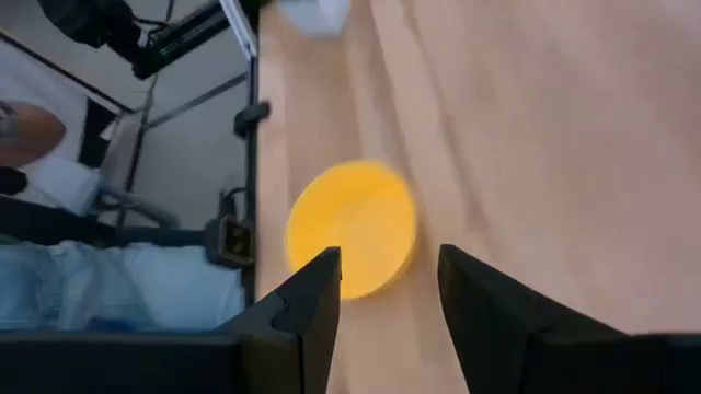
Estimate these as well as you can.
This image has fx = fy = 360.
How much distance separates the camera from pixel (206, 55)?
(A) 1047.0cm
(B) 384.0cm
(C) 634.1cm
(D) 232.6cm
(D)
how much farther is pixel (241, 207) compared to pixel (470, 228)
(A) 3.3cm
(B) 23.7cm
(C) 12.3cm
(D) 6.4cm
(C)
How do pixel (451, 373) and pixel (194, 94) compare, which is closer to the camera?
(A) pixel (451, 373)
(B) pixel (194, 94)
(A)
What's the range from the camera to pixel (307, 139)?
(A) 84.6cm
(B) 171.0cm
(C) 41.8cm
(C)
